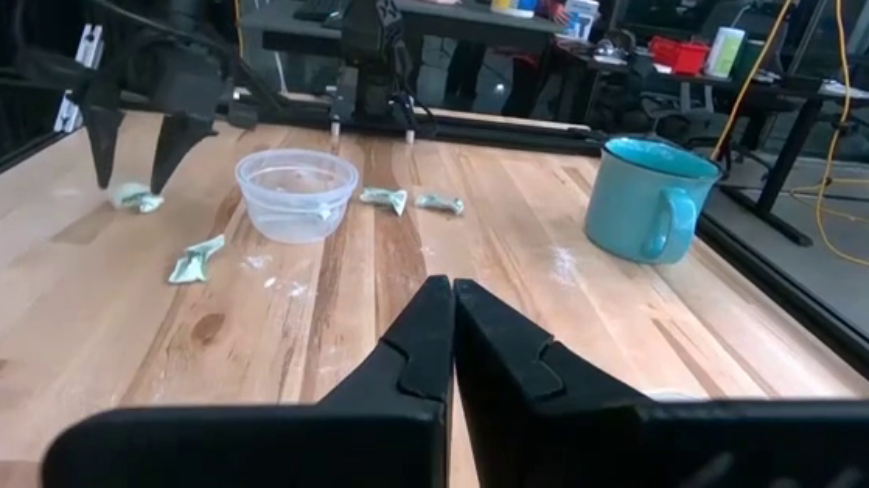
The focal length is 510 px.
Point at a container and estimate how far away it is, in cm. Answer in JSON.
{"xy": [288, 170], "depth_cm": 49.6}
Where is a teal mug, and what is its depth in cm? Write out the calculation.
Pixel: (655, 182)
Edges: (596, 184), (696, 217)
Apparent size = sqrt((696 - 596)^2 + (217 - 184)^2) = 105 px
True size: about 9.3 cm
Distance = focal length * true size / apparent size = 510 * 9.3 / 105 = 45.2 cm
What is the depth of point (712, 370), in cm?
35.7
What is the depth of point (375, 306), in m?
0.375
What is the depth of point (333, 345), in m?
0.331
